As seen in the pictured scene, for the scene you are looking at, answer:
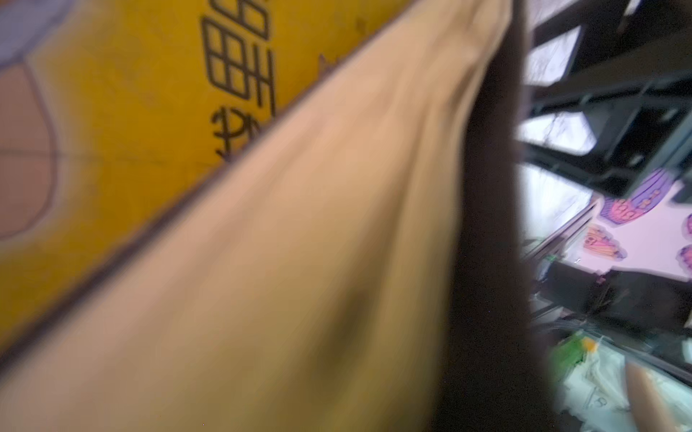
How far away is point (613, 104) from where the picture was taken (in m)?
0.11

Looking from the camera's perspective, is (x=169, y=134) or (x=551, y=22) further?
(x=551, y=22)

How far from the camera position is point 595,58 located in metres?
0.14

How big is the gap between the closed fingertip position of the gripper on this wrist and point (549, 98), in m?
0.15

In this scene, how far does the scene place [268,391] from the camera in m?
0.06

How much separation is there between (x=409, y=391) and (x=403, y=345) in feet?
0.04

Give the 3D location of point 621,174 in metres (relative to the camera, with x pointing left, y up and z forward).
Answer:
(-0.142, 0.017, 0.120)

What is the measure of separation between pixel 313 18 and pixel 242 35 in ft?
0.06

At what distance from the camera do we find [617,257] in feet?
1.72

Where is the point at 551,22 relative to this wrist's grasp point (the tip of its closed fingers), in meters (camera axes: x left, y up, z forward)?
(-0.131, 0.155, 0.050)

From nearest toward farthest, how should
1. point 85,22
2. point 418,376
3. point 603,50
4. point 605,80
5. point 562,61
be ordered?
point 85,22 < point 418,376 < point 605,80 < point 603,50 < point 562,61

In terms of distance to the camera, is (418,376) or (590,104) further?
(590,104)

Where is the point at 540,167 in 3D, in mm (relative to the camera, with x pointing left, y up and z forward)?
(-119, 23, 138)

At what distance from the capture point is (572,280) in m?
0.35

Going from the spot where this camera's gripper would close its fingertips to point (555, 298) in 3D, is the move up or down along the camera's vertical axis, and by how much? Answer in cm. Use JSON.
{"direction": "down", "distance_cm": 7.0}

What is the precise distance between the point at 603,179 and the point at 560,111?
0.139 feet

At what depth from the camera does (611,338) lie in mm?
311

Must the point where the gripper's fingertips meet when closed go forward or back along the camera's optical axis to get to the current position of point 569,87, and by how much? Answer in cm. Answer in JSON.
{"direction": "forward", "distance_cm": 1.9}

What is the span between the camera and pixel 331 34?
0.211 ft

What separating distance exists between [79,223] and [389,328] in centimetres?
7.6

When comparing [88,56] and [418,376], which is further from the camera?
[418,376]

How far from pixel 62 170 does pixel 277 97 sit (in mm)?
44

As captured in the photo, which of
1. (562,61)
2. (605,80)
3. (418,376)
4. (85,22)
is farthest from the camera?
(562,61)

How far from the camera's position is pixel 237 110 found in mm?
57

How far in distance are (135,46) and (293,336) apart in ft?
0.21

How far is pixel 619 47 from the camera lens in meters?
0.14

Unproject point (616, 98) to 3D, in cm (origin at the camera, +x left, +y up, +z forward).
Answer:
(-12.1, 4.5, 10.3)
